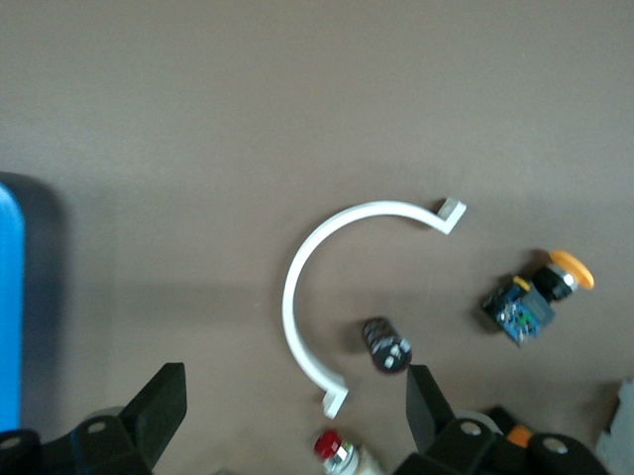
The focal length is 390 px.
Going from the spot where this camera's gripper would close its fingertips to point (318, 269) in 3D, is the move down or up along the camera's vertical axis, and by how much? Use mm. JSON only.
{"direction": "up", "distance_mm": 40}

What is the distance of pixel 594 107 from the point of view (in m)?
0.308

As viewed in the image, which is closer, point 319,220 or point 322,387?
point 319,220

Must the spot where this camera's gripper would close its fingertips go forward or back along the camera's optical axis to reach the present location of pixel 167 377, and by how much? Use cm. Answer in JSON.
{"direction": "back", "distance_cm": 2.8}

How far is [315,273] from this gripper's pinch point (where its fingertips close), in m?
0.154

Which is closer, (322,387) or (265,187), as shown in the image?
(265,187)

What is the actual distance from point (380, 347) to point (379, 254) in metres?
0.076

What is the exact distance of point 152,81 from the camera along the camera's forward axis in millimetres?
286

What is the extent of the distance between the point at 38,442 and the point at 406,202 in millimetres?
268

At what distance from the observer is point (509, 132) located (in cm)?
30.7

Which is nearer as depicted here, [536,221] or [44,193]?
[44,193]

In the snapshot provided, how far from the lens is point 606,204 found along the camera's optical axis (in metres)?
0.321

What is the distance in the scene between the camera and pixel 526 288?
0.299 meters

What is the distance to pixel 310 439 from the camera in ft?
1.102

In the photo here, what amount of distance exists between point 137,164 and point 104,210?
4.4 centimetres

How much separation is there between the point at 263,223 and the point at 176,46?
146 mm

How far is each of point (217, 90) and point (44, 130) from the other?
133mm

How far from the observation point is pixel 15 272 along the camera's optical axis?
26.8cm

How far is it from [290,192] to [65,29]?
20.1cm

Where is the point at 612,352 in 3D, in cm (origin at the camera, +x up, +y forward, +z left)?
(-10.0, 34.2, -26.2)

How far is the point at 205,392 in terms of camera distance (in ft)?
1.061

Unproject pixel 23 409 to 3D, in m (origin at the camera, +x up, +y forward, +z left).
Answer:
(-0.138, 0.313, 0.244)

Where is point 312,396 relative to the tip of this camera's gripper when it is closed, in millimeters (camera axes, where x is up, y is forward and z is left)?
(-71, 165, -4)

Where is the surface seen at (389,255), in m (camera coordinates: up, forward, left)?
(-0.012, 0.316, -0.057)

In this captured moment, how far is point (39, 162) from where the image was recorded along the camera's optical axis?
28.9cm
